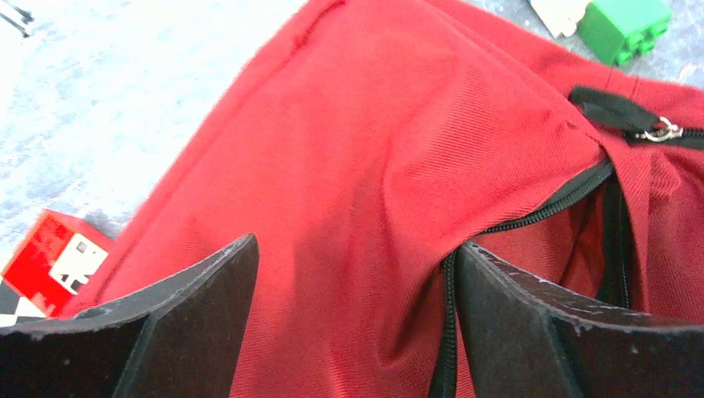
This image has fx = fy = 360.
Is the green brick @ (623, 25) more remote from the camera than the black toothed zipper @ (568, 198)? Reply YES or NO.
YES
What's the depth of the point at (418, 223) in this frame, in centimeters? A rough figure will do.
15 centimeters
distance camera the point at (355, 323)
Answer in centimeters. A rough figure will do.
16 centimeters
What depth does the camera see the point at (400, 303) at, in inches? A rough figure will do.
6 inches
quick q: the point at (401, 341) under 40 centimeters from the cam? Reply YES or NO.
YES
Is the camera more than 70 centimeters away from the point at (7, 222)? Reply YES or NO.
NO
